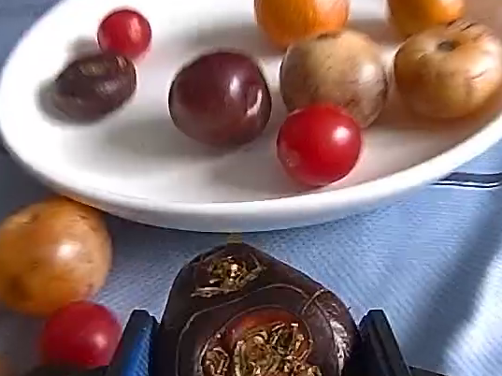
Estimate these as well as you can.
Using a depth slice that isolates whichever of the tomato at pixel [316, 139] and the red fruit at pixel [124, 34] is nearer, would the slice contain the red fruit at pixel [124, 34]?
no
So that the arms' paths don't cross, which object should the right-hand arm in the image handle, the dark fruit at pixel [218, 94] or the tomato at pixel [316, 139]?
the tomato
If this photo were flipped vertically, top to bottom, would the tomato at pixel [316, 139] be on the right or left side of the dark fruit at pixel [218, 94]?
right
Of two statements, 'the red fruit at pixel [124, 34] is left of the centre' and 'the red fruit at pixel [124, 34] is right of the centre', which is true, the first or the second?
the first
